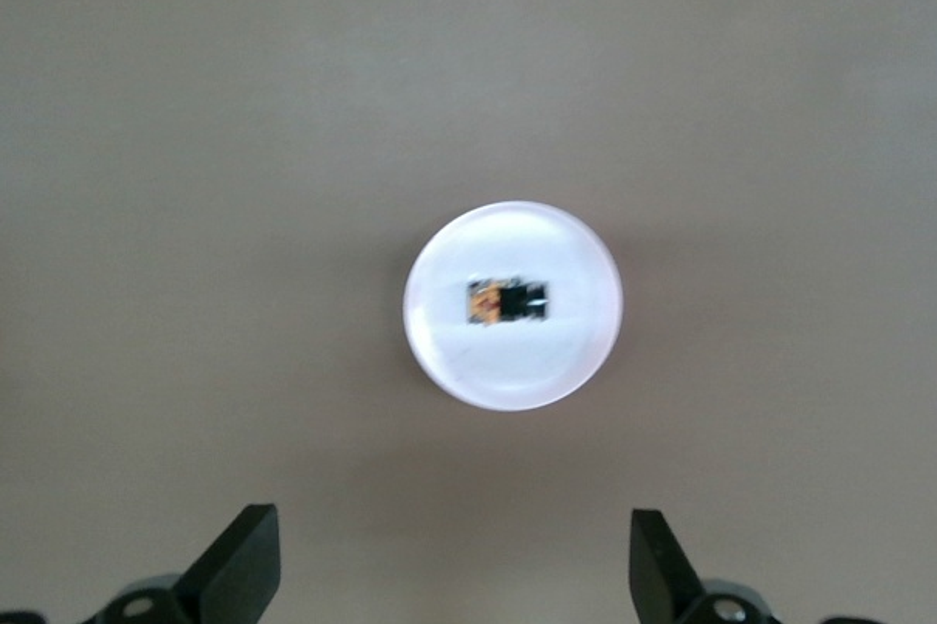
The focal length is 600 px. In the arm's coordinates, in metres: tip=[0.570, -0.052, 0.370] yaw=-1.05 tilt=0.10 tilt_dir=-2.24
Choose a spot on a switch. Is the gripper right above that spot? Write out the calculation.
Switch: pixel (507, 301)
Where the gripper would land: (466, 285)
Error right in the picture ≈ 0.035 m
Error up in the picture ≈ -0.014 m
Picture right, in the arm's axes = (cos(yaw), sin(yaw)) = (cos(-1.05), sin(-1.05)) = (0.498, -0.867)
Picture up, in the arm's axes = (-sin(yaw), cos(yaw)) = (0.867, 0.498)
Move = error right × picture right + error up × picture up = 0.035 × (0.498, -0.867) + (-0.014) × (0.867, 0.498) = (0.005, -0.037) m
New position = tip + move = (0.570, -0.052) + (0.005, -0.037) = (0.575, -0.089) m
Distance to move = √(0.005² + (-0.037)²) = 0.037 m
Lined up (within 0.02 m)? 0.037 ≥ 0.02, so no
